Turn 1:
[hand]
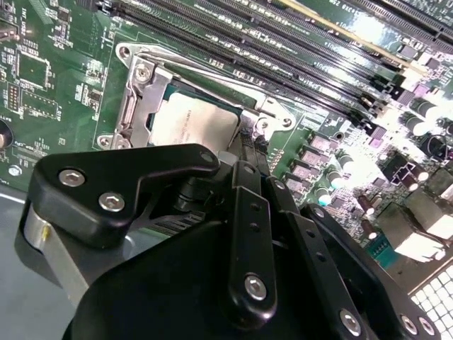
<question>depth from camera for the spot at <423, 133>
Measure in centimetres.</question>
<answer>15.0</answer>
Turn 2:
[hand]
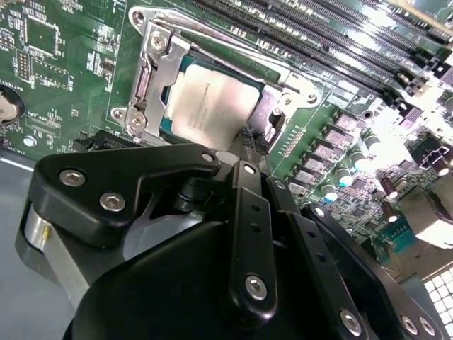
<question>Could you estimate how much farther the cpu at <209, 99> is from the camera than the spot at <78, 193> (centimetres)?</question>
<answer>7.4</answer>
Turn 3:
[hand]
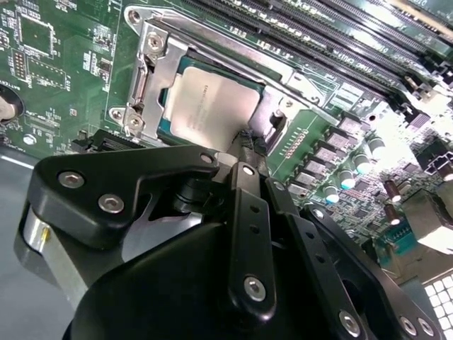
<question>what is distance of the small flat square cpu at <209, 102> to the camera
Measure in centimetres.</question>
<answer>14.1</answer>
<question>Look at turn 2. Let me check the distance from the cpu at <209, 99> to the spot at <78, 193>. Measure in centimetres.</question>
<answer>9.0</answer>
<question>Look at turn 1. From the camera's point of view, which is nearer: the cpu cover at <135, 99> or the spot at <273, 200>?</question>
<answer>spot at <273, 200></answer>
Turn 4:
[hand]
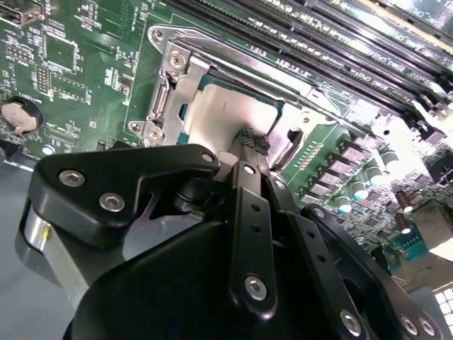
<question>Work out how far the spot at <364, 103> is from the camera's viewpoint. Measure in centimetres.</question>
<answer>13.9</answer>
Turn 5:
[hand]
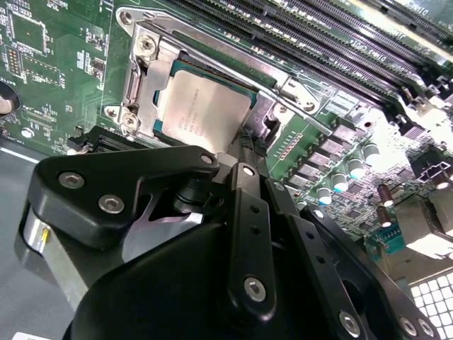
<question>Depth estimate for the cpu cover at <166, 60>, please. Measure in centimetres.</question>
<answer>12.7</answer>
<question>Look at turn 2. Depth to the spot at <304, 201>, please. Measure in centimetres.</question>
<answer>19.2</answer>
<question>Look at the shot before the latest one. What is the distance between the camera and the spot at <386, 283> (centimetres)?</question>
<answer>9.0</answer>
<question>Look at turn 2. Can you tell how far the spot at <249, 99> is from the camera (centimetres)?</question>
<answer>14.2</answer>
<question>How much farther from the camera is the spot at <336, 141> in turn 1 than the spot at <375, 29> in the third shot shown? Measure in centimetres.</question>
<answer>4.8</answer>
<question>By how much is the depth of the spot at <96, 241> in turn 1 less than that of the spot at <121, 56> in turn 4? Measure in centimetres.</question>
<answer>7.0</answer>
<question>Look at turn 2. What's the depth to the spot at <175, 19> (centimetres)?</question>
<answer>12.9</answer>
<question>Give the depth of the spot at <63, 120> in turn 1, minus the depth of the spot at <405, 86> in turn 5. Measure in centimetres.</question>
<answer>4.4</answer>
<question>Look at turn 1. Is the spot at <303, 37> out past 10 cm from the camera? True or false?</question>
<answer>true</answer>
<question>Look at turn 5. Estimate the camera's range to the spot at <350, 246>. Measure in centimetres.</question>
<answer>10.7</answer>
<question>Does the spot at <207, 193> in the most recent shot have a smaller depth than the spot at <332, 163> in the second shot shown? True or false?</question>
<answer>true</answer>
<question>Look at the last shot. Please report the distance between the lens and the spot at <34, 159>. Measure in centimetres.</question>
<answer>19.4</answer>
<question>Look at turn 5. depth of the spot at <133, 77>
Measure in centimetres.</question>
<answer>13.6</answer>
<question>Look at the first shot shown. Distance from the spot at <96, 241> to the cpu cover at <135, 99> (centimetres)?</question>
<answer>10.0</answer>
